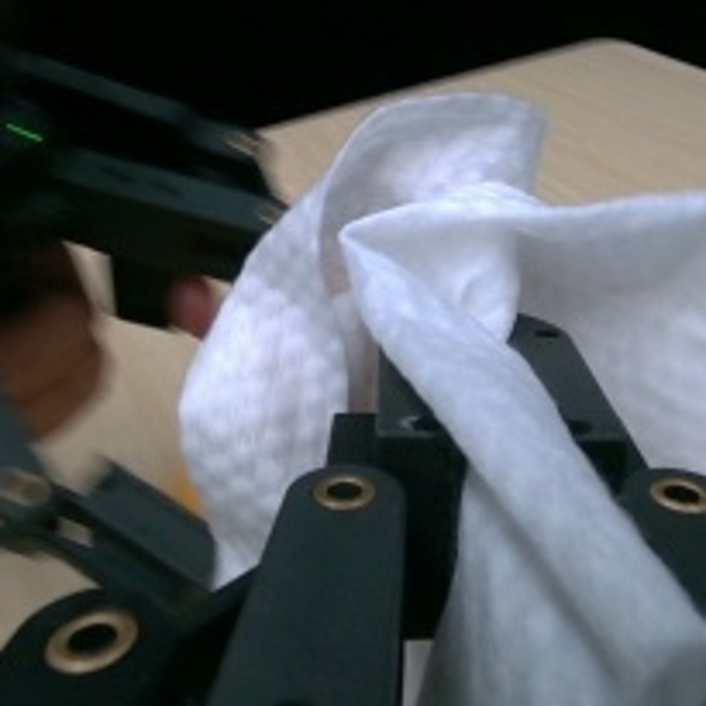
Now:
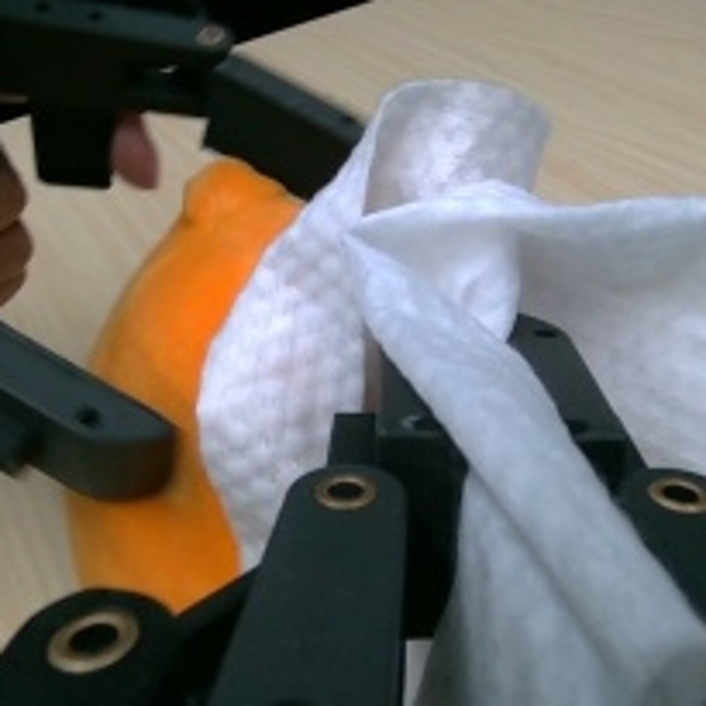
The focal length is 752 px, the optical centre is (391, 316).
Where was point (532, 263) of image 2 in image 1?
moved
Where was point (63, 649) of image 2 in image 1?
on the gripper
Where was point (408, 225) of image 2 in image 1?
moved
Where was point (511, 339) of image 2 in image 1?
moved
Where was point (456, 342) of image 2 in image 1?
moved
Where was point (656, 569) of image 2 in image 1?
on the gripper
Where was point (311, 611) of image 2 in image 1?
on the gripper
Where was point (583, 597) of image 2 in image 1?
on the gripper
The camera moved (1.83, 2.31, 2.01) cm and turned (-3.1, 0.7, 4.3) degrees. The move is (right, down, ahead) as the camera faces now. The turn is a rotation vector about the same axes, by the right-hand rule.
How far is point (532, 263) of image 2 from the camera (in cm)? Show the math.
Same point in image 1: it moved, so can't triangulate
Depth by eye ≈ 10.3 cm
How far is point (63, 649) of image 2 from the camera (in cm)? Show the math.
Same point in image 1: it moves with the camera, so can't triangulate
Depth by eye ≈ 5.4 cm
